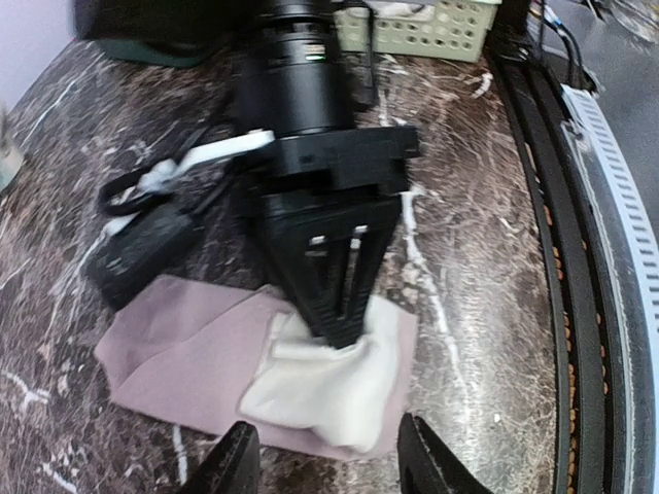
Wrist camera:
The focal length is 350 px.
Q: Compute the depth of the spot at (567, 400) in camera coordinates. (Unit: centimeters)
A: 16.7 centimeters
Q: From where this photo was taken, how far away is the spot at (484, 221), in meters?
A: 0.231 meters
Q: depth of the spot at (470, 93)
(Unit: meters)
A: 0.297 meters
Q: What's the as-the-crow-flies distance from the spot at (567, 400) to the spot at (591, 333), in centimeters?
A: 4.9 centimeters
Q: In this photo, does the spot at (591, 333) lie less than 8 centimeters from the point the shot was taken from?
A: no
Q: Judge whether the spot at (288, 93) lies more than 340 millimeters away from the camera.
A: no
